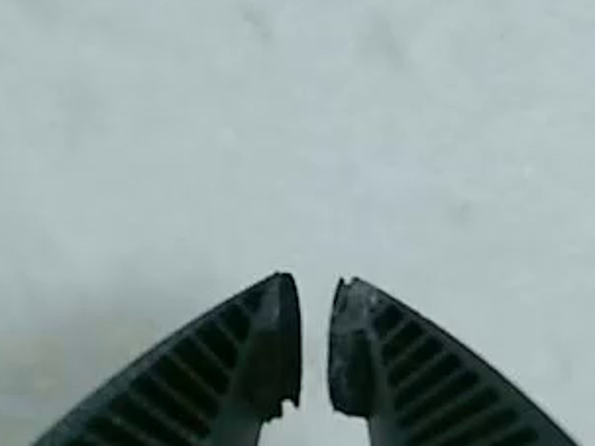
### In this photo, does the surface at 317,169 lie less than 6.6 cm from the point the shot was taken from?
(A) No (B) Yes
(A)

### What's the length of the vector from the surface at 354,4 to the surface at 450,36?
1.9 cm

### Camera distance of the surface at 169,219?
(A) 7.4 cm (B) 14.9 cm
(B)

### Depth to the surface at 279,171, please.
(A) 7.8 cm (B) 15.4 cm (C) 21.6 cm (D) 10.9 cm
(B)

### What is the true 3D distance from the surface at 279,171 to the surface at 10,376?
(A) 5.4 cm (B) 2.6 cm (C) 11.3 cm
(A)

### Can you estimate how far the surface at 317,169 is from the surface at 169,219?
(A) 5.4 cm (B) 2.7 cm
(B)

